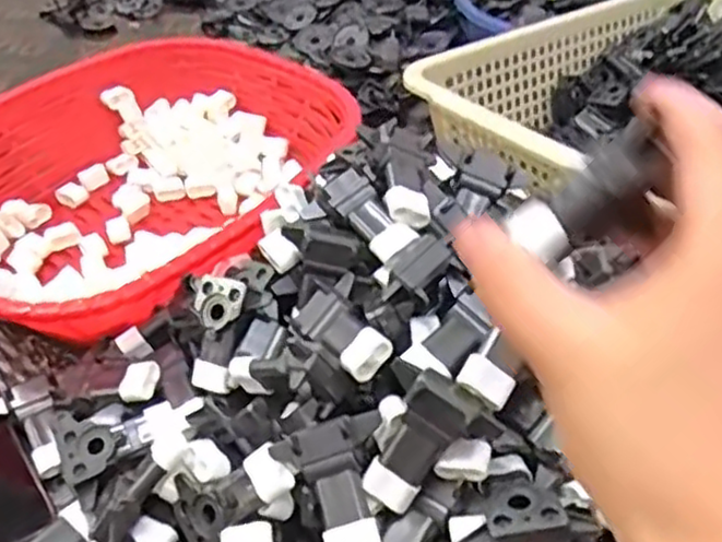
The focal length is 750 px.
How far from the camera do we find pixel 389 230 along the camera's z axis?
0.43 metres

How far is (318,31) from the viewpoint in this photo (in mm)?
868

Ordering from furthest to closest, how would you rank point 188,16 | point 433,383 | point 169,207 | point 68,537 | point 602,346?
1. point 188,16
2. point 169,207
3. point 68,537
4. point 433,383
5. point 602,346

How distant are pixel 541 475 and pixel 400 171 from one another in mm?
192

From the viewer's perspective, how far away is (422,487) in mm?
369

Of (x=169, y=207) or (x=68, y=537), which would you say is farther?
(x=169, y=207)

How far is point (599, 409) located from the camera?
0.21 m

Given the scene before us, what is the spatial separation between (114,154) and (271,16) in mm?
335

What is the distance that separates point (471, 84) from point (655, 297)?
48.2 cm

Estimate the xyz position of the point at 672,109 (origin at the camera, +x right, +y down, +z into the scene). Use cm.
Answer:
(9.6, -5.0, 24.0)

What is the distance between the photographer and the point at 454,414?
34.5 cm

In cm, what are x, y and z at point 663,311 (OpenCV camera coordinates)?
(8.0, 1.1, 20.5)

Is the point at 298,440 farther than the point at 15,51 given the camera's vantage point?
No

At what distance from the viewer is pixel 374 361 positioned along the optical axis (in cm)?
38.7

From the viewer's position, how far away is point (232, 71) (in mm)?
687

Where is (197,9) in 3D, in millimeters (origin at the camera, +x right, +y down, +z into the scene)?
(-209, -334, 954)

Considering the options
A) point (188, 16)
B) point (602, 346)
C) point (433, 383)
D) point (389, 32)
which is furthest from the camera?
point (188, 16)

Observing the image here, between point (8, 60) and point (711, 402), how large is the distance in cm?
87.0

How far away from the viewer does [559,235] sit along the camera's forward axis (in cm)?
24.2

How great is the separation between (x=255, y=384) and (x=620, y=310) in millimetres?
247

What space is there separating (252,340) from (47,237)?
0.24 meters

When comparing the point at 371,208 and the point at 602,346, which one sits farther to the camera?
the point at 371,208

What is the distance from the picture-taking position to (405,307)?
40.4 centimetres
